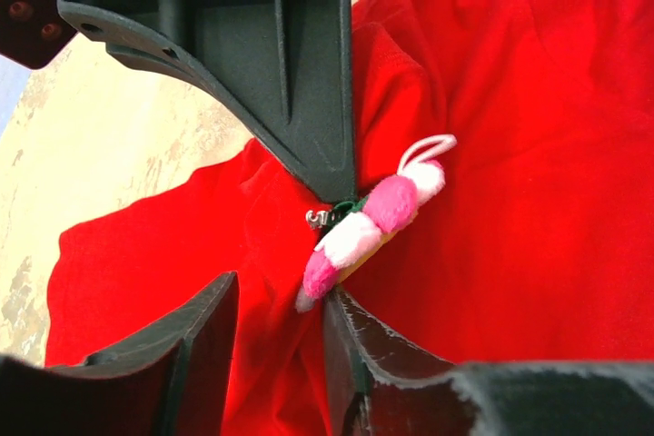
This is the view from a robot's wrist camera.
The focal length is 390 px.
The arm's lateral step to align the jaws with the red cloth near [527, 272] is 10.8 cm to the right.
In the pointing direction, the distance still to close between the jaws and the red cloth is 1.6 cm.
